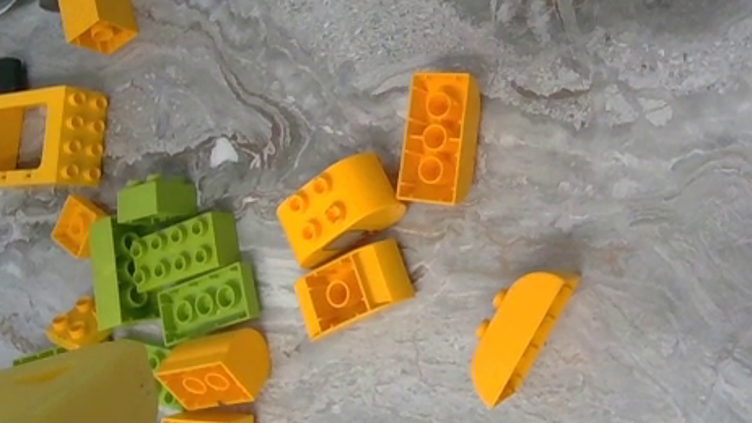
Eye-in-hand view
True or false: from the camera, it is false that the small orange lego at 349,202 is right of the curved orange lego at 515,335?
true

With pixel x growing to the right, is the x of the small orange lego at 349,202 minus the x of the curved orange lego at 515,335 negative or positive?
negative

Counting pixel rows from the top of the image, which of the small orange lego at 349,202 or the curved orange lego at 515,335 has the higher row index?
the curved orange lego

